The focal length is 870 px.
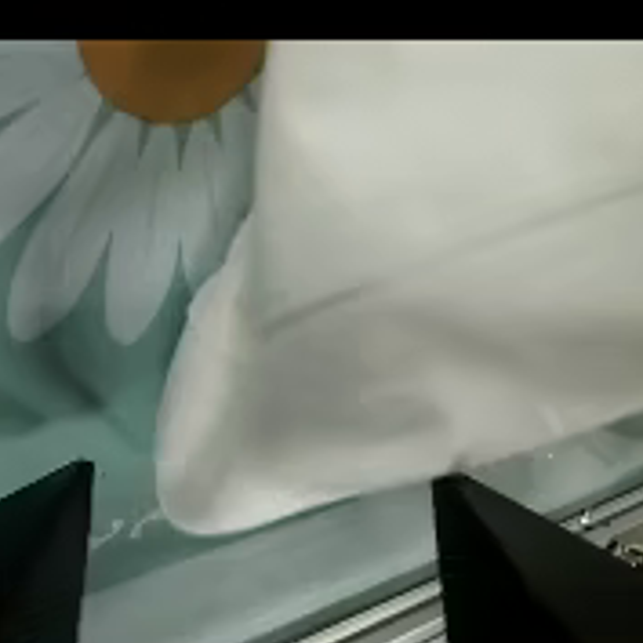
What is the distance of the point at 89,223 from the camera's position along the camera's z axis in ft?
0.520

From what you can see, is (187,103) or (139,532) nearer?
(187,103)

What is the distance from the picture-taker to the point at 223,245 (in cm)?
18.2

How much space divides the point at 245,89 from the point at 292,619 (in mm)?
180

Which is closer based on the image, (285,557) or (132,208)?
(132,208)

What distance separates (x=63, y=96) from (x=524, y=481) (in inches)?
8.98

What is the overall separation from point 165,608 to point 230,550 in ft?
0.078

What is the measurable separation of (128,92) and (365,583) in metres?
0.199

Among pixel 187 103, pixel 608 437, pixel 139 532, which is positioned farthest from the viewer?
pixel 608 437

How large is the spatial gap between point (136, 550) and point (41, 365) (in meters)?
0.067

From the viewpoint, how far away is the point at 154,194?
0.165 meters

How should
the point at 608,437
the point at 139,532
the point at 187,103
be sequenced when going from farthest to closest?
the point at 608,437 > the point at 139,532 > the point at 187,103

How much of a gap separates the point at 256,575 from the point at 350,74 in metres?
0.147

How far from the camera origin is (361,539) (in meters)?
0.277

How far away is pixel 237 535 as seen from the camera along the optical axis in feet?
0.779

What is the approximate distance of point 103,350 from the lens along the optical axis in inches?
6.90

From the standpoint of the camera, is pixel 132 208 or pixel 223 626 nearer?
pixel 132 208

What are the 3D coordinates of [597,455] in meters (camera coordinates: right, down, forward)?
(0.105, 0.052, 0.338)

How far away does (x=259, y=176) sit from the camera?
0.589ft

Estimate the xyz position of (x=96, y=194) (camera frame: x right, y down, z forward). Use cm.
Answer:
(-4.1, -2.3, 15.7)

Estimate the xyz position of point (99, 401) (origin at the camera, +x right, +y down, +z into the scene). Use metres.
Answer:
(-0.047, 0.017, 0.181)

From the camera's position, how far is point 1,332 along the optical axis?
158mm

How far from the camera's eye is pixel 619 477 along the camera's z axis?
0.355 meters
